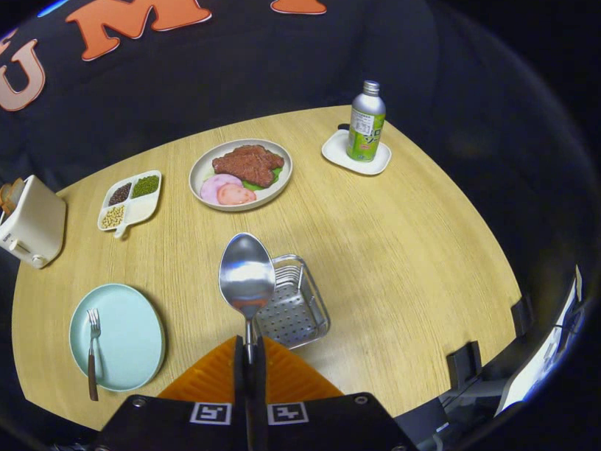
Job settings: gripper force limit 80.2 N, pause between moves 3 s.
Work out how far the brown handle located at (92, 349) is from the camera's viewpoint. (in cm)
23.0 cm

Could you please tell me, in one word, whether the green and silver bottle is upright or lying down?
Upright

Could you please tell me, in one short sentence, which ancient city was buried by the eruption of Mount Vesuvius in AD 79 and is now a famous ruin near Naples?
The city was Pompeii.

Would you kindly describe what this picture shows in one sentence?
A gripper holds a metal spoon above a metal basket, with a dish of meat, a divided dish of small foods, a pale-blue plate with a fork, and a green and silver bottle nearby.

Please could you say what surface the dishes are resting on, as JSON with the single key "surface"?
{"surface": "light wooden table"}

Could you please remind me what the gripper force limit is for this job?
80.2 N

